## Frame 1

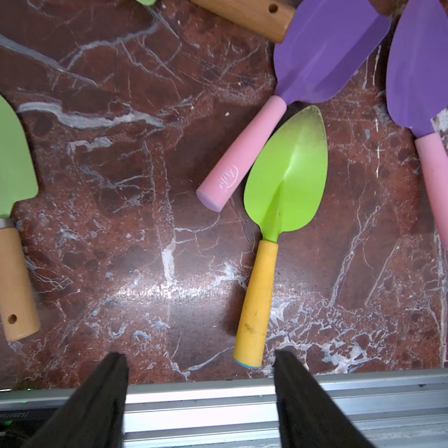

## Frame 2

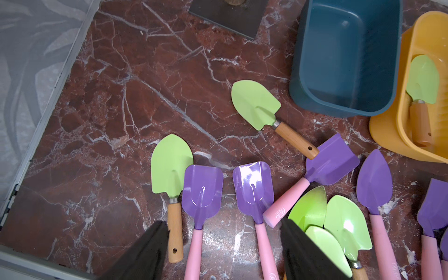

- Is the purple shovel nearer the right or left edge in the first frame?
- right
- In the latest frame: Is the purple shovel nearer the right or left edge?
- right
